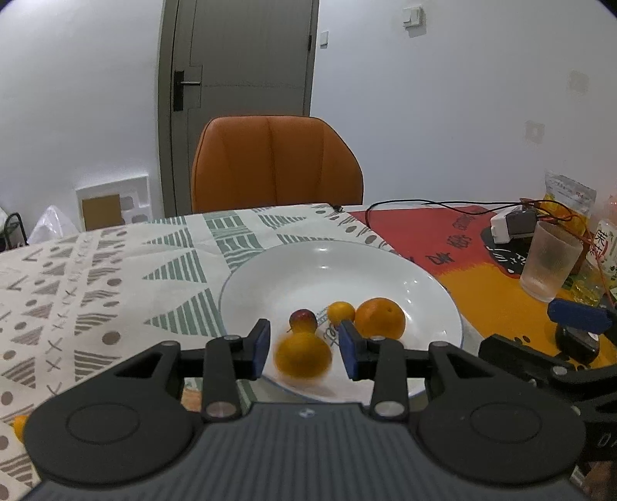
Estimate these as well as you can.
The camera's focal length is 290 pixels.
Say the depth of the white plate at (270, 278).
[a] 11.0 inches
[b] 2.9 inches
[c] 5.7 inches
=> a
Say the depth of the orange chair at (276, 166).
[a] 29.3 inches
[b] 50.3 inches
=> a
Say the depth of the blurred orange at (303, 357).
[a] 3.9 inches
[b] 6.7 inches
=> b
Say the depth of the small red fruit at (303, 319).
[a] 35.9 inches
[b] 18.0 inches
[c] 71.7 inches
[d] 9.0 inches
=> d
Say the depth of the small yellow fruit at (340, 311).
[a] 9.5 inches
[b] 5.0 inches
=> a
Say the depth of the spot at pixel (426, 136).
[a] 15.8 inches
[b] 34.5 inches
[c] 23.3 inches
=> b
